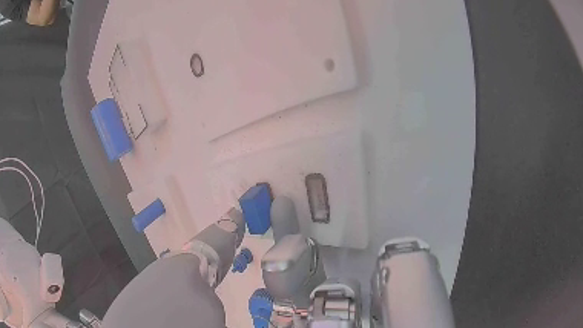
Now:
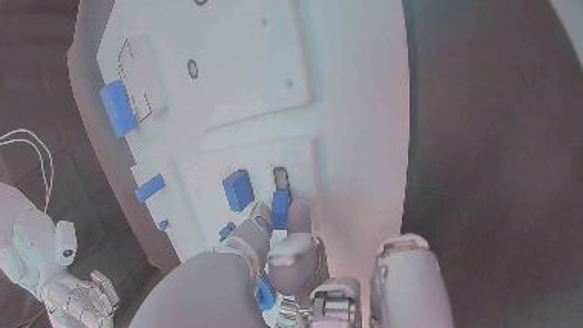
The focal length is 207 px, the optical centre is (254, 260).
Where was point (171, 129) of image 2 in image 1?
[170, 145]
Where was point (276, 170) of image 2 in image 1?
[310, 179]
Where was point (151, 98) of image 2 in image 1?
[147, 110]
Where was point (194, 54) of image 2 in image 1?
[198, 47]
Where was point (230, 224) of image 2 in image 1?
[245, 250]
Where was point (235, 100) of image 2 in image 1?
[254, 94]
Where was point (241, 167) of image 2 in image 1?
[261, 180]
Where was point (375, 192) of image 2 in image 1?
[435, 196]
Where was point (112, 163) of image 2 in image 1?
[108, 192]
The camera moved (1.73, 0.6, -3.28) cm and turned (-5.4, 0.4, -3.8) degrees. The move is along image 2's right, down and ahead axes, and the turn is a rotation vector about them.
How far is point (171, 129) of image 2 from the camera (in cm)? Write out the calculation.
Same point in image 1: (170, 145)
Lens distortion: too large to triangulate
Depth by eye ≈ 19.9 cm
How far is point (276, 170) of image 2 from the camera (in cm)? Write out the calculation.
Same point in image 1: (310, 179)
Lens distortion: too large to triangulate
Depth by eye ≈ 13.5 cm
